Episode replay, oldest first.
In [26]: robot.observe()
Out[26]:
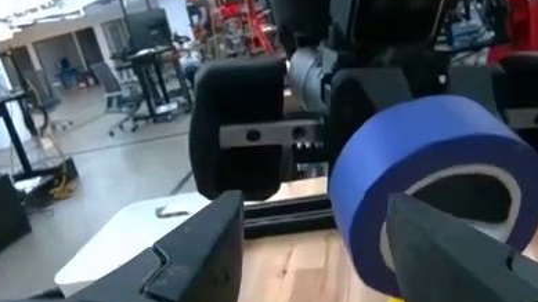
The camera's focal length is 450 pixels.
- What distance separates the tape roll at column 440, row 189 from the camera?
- 0.125 meters
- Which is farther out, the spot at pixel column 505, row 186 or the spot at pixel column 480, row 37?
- the spot at pixel column 480, row 37
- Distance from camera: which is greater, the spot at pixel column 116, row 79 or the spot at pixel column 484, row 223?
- the spot at pixel column 116, row 79
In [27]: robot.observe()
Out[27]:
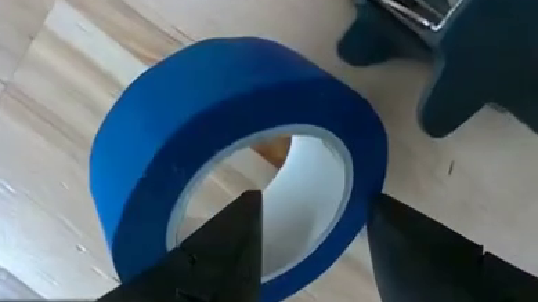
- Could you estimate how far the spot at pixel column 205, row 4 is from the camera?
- 0.123 meters
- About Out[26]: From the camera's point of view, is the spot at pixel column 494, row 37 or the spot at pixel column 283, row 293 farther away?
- the spot at pixel column 494, row 37
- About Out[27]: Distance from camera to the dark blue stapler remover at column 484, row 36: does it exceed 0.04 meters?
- yes
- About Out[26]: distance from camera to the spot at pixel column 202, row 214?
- 0.091 meters
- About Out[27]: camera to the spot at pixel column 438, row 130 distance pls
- 0.083 meters
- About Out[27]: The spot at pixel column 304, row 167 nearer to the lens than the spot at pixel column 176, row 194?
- no
